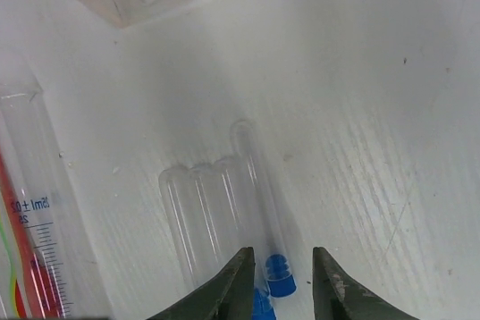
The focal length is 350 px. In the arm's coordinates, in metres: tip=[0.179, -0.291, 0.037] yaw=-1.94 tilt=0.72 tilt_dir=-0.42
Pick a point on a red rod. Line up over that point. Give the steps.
Red rod: at (39, 291)
Where the gripper would land: (279, 241)
Offset right in the image ~ -0.118 m
Offset up in the image ~ -0.022 m
Image right, in the arm's axes = (cos(yaw), sin(yaw)) = (cos(-1.94), sin(-1.94)) = (-0.361, -0.933)
Image up, in the arm's axes = (-sin(yaw), cos(yaw)) = (0.933, -0.361)
Move = offset right * image right + offset up * image up = -0.118 * (-0.361, -0.933) + (-0.022) * (0.933, -0.361) = (0.022, 0.118) m
Target = tip + move = (0.179, -0.291) + (0.022, 0.118) = (0.201, -0.173) m
Length of the move = sqrt(0.022**2 + 0.118**2) = 0.120 m
Already lined up (within 0.02 m)? 0.120 >= 0.02, so no
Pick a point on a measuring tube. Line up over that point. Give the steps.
Measuring tube: at (49, 229)
Where the gripper would land: (279, 241)
Offset right in the image ~ -0.111 m
Offset up in the image ~ 0.009 m
Image right, in the arm's axes = (cos(yaw), sin(yaw)) = (cos(-1.94), sin(-1.94)) = (-0.361, -0.933)
Image up, in the arm's axes = (-sin(yaw), cos(yaw)) = (0.933, -0.361)
Move = offset right * image right + offset up * image up = -0.111 * (-0.361, -0.933) + 0.009 * (0.933, -0.361) = (0.048, 0.100) m
Target = tip + move = (0.179, -0.291) + (0.048, 0.100) = (0.227, -0.191) m
Length of the move = sqrt(0.048**2 + 0.100**2) = 0.111 m
Already lined up (within 0.02 m)? 0.111 >= 0.02, so no
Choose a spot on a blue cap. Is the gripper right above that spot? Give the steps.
Blue cap: at (280, 275)
Where the gripper would land: (279, 241)
Offset right in the image ~ 0.000 m
Offset up in the image ~ -0.015 m
Image right, in the arm's axes = (cos(yaw), sin(yaw)) = (cos(-1.94), sin(-1.94)) = (-0.361, -0.933)
Image up, in the arm's axes = (-sin(yaw), cos(yaw)) = (0.933, -0.361)
Move = offset right * image right + offset up * image up = 0.000 * (-0.361, -0.933) + (-0.015) * (0.933, -0.361) = (-0.014, 0.005) m
Target = tip + move = (0.179, -0.291) + (-0.014, 0.005) = (0.165, -0.286) m
Length of the move = sqrt((-0.014)**2 + 0.005**2) = 0.015 m
Lined up (within 0.02 m)? 0.015 < 0.02, so yes
